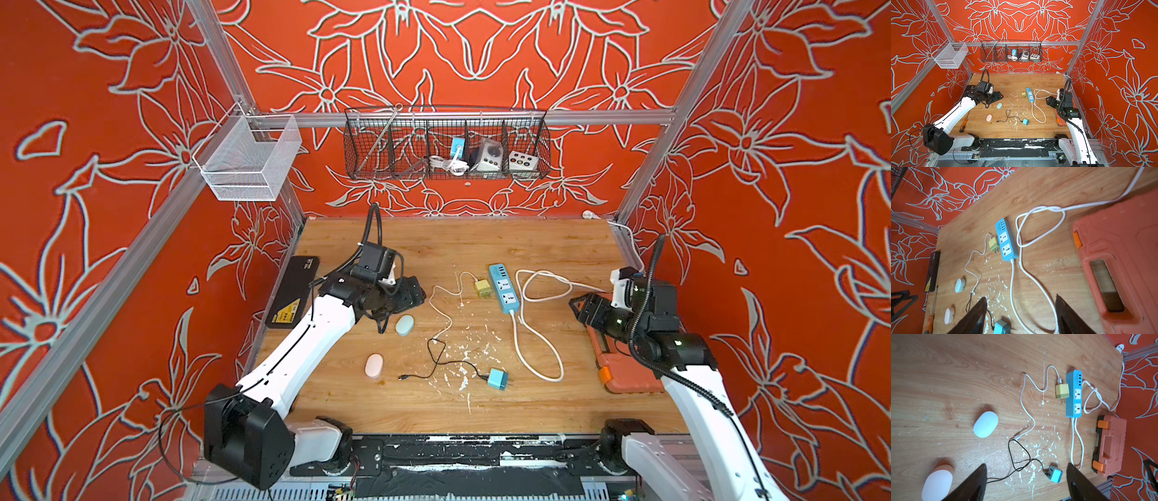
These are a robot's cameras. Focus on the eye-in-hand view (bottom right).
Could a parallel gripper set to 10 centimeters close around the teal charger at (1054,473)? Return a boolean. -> true
